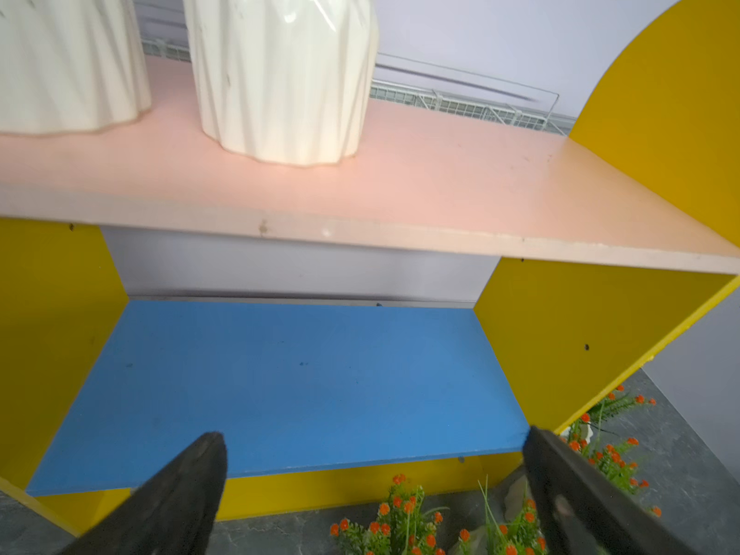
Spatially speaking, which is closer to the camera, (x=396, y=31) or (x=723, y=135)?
(x=723, y=135)

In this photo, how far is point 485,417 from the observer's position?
1.235 feet

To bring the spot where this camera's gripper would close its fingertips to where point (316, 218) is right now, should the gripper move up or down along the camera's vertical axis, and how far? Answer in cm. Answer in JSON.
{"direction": "up", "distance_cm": 7.3}

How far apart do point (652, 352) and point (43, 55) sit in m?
0.410

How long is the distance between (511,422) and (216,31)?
432 millimetres

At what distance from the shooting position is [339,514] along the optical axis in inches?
15.77

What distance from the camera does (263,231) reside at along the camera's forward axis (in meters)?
0.131

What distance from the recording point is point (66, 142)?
0.432 ft

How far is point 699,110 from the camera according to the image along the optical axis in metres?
0.234

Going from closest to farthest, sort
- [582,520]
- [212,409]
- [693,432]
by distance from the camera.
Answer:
1. [582,520]
2. [212,409]
3. [693,432]

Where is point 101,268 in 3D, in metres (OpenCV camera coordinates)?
(-0.292, -0.010, 0.335)

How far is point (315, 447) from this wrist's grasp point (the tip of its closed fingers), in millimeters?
255

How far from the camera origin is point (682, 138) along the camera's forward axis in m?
0.243

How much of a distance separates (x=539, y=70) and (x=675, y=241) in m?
0.375

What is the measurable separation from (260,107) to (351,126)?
0.156 ft

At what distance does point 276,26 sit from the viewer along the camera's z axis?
0.125 m

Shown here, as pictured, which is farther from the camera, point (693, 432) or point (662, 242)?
point (693, 432)

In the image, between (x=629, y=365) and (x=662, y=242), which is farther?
(x=629, y=365)

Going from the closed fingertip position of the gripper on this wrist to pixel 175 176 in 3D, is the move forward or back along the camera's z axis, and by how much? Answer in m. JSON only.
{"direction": "forward", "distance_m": 0.035}

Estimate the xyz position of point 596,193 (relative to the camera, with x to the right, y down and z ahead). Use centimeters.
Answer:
(16.4, -5.7, 22.6)

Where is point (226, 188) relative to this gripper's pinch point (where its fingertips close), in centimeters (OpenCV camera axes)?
(-6.1, -8.5, 3.6)

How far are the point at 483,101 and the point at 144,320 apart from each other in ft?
1.770

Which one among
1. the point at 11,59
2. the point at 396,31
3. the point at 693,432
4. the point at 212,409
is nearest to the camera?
the point at 11,59

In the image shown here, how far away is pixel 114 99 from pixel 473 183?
0.625 ft

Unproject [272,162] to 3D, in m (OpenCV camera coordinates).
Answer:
(-0.050, -0.055, 0.157)

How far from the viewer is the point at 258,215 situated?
0.417ft

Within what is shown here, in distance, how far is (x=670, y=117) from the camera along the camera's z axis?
0.826 ft
